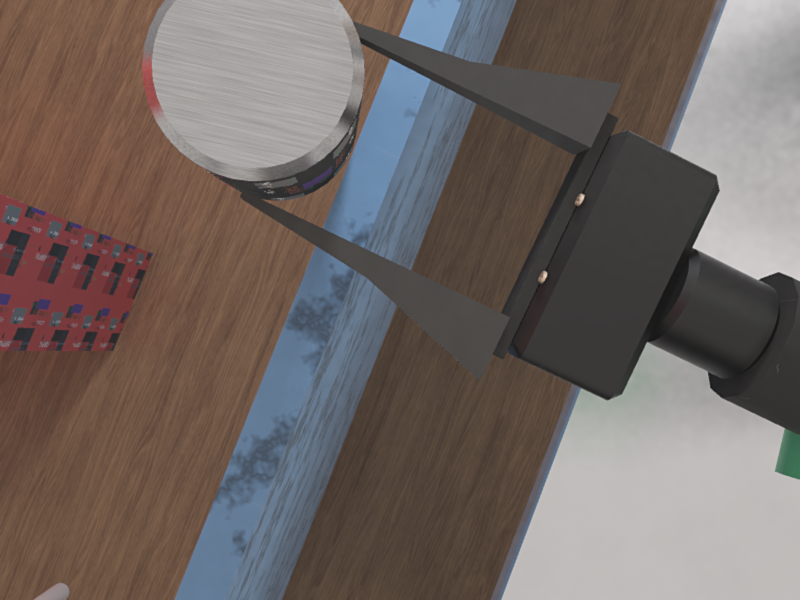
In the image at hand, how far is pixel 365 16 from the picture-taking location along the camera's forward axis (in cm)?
137.0

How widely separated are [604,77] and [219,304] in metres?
0.719

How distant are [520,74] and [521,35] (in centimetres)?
110.1

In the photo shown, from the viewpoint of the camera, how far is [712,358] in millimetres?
340

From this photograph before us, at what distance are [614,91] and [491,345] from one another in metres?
0.111

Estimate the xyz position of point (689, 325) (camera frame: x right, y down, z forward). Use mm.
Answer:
(114, 10, 332)

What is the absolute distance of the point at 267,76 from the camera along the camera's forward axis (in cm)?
28.0

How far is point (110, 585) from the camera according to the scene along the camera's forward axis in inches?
51.86

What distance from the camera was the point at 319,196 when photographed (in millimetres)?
1353

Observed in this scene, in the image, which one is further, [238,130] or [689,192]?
[689,192]

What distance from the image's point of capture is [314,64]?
0.921ft

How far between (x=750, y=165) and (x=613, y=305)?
1.310 ft

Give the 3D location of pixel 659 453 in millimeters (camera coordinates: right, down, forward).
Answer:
(201, 119, 654)

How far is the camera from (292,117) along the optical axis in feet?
0.923

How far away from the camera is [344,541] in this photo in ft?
4.334

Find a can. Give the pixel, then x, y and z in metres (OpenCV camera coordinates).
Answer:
(257, 89), at (-0.047, -0.070, 0.280)

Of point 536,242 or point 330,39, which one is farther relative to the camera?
point 536,242

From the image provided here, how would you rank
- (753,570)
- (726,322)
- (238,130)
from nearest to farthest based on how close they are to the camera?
(238,130)
(726,322)
(753,570)
